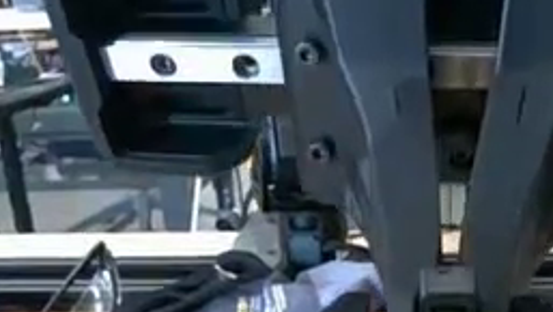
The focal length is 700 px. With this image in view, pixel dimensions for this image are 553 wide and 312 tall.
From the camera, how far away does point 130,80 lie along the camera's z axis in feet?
0.573

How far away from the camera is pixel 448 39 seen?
0.467 ft

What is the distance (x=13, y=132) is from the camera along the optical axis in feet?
6.628

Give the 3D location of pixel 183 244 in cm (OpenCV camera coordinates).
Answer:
(-8.9, 8.9, 71.0)

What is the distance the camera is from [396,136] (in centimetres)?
12.2

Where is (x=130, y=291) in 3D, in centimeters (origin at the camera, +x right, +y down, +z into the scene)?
(-11.4, 10.9, 57.4)

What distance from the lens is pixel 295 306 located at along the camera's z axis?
468mm

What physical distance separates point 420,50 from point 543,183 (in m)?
0.033

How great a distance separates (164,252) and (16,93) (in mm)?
1292

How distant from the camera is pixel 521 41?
0.124m

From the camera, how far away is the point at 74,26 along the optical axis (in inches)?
6.50

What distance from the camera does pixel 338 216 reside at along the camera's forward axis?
1.836 feet

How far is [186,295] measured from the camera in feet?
1.680

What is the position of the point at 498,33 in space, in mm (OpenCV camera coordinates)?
(46, -25, 141)

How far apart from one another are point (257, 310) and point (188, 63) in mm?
346
